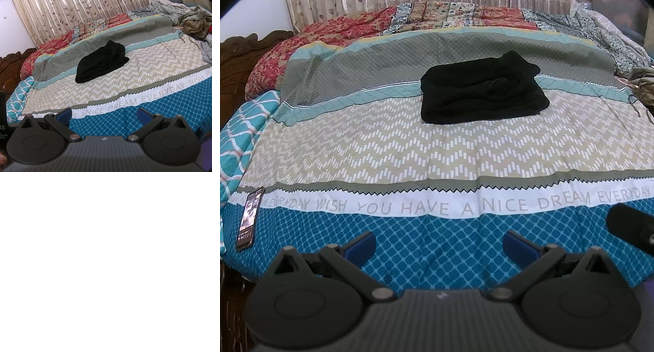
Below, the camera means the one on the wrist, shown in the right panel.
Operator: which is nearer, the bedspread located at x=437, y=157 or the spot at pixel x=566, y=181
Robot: The spot at pixel x=566, y=181 is closest.
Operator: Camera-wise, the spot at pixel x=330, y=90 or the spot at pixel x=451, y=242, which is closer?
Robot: The spot at pixel x=451, y=242 is the nearer one.
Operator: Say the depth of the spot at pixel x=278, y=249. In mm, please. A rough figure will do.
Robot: The spot at pixel x=278, y=249 sits about 234 millimetres away.
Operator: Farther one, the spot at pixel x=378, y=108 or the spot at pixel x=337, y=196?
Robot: I think the spot at pixel x=378, y=108.
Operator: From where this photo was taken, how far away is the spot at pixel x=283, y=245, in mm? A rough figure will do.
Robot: I'd say 235 millimetres.
